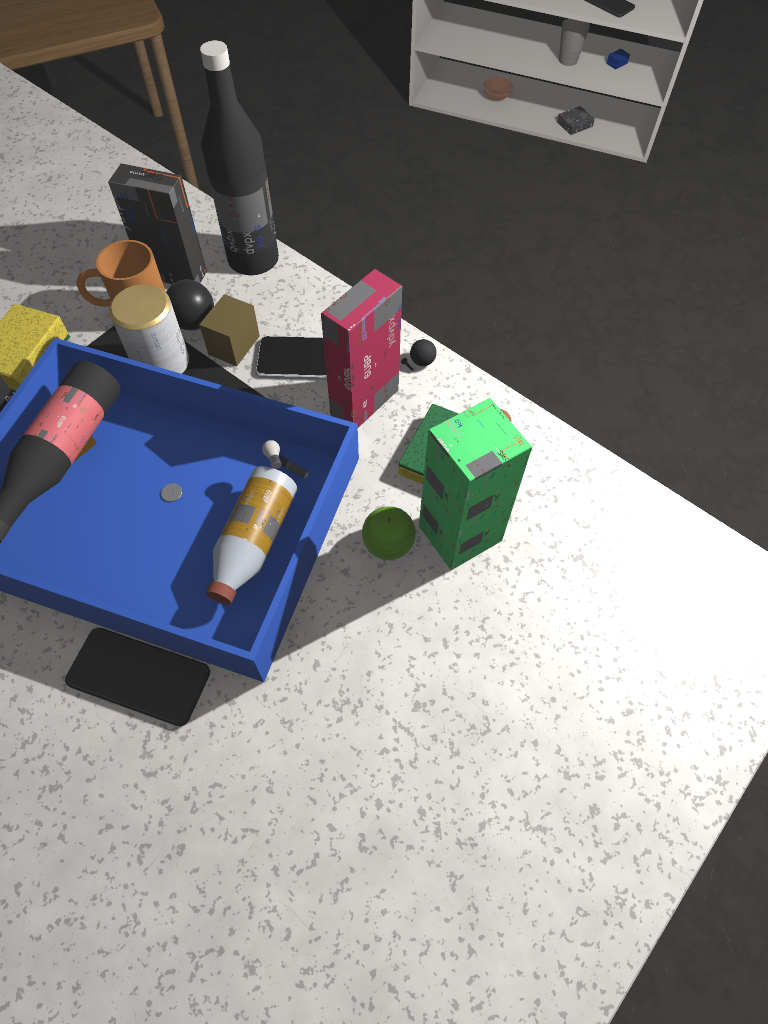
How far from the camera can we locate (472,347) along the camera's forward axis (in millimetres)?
1878

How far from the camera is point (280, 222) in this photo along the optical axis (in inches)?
82.42

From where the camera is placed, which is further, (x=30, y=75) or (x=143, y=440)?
(x=30, y=75)

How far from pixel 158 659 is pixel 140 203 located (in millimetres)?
580

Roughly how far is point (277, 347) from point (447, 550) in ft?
1.259

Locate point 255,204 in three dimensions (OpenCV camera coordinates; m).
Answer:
(-0.170, -0.408, 0.988)

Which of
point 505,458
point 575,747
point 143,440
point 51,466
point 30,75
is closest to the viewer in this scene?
point 505,458

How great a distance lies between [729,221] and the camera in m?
2.107

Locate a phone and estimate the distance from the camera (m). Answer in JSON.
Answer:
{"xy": [138, 676], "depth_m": 0.791}

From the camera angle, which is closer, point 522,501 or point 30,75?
point 522,501

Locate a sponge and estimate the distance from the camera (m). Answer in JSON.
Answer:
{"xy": [25, 341], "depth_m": 0.970}

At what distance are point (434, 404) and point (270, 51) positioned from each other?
2.137m

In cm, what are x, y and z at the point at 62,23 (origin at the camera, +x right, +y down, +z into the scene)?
(-75.4, -114.5, 174.8)

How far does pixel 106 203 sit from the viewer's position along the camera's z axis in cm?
115.9

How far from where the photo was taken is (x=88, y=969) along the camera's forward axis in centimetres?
67.0

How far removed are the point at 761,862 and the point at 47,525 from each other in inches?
50.99

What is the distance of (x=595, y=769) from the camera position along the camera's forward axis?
75.6 centimetres

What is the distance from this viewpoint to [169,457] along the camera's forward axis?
3.048 ft

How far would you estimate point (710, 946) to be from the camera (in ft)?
4.105
